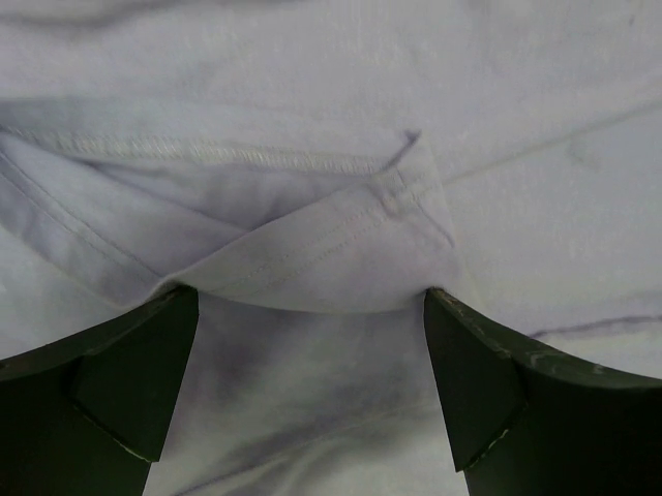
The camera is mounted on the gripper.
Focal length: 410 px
> Report the distance the cloth seen at [316, 167] lies ahead of the fingertips along the gripper's heading. [centimetres]
4.3
> How far left/right must the TCP travel to sit in line with the cloth seen at [316, 167] (centimetres)? Count right as positive.
0.2
